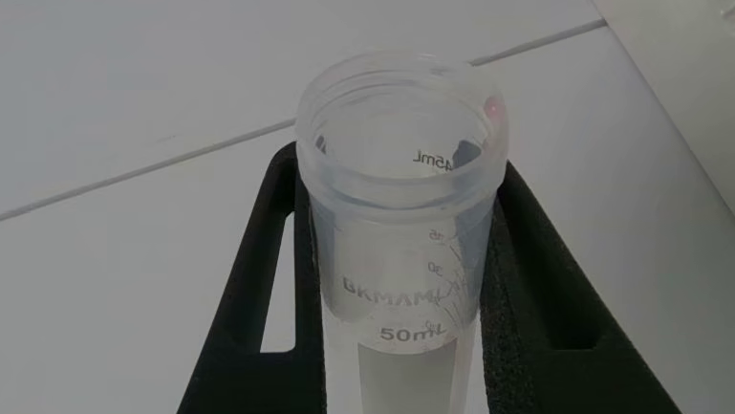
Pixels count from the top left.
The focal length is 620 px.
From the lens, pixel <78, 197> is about 15.3 inches away.
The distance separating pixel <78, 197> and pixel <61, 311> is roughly 2.9 inches.
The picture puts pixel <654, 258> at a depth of 13.0 inches.
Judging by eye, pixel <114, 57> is 17.2 inches from the camera.
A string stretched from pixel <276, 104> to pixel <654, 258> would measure 9.4 inches.
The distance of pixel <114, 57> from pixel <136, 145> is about 3.4 inches.
